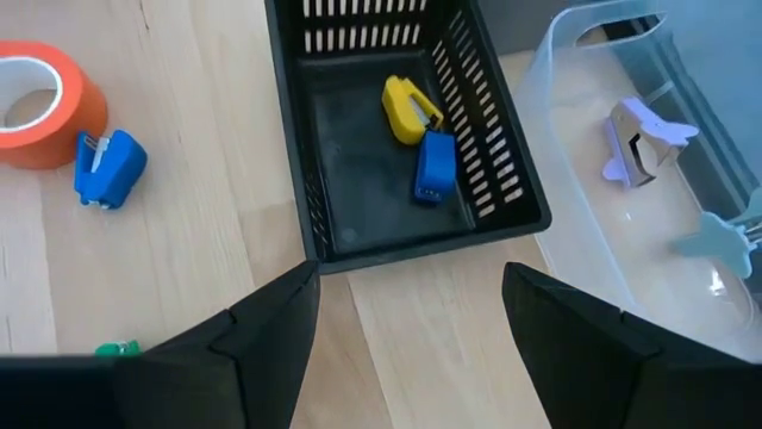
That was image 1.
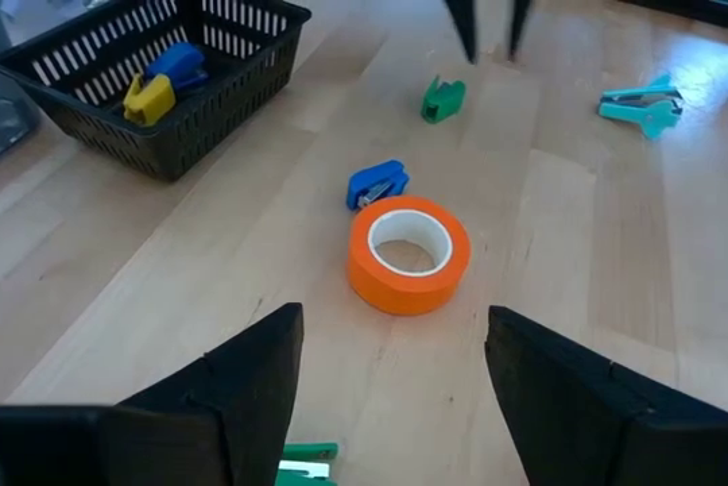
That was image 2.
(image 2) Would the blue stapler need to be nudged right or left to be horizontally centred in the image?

left

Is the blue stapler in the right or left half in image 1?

left

